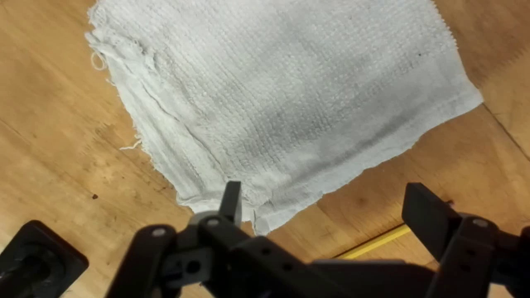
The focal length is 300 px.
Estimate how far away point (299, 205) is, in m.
0.28
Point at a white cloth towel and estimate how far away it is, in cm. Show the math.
Position in the image: (282, 91)
Edges: (131, 116), (454, 116)
Size in the image = 454 - 131 = 323 px
Real size ≈ 26.9 cm
Distance = focal length · real size / size in the image = 300 · 26.9 / 323 = 25.0 cm
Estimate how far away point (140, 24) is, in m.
0.24
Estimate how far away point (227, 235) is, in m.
0.11
